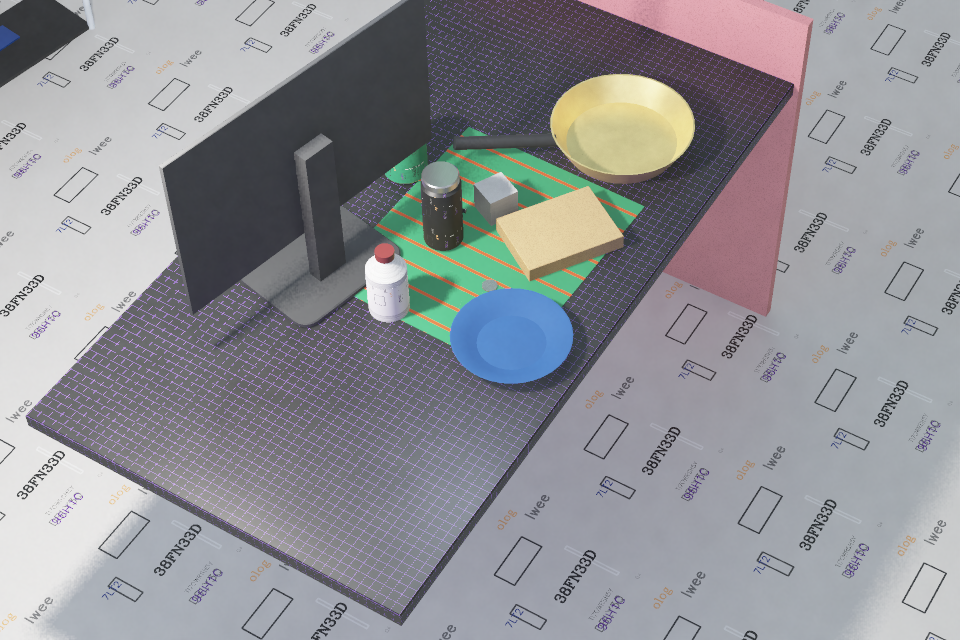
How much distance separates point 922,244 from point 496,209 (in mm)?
1188

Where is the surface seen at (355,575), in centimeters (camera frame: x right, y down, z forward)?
(-17.4, 35.8, 269.1)

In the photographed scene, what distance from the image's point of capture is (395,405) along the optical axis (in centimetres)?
288.2

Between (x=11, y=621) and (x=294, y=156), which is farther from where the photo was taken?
(x=11, y=621)

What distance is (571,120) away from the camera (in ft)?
10.67

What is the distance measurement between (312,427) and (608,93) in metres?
0.83

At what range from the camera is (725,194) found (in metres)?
3.60

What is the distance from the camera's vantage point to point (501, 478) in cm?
279.3

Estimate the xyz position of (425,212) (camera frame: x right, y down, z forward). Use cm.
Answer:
(-8.6, -16.9, 301.9)

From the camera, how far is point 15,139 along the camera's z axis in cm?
414.4

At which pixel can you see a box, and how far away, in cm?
[559,233], 306.0 cm

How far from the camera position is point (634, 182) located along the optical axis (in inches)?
124.58

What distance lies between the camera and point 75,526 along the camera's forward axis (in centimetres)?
349.8

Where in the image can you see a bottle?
(387, 284)

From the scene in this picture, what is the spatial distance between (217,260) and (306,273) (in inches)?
9.09

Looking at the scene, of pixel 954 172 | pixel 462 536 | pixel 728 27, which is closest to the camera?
pixel 462 536

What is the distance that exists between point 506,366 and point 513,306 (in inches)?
4.53

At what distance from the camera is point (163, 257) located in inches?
154.16

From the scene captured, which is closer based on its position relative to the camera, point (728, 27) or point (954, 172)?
point (728, 27)
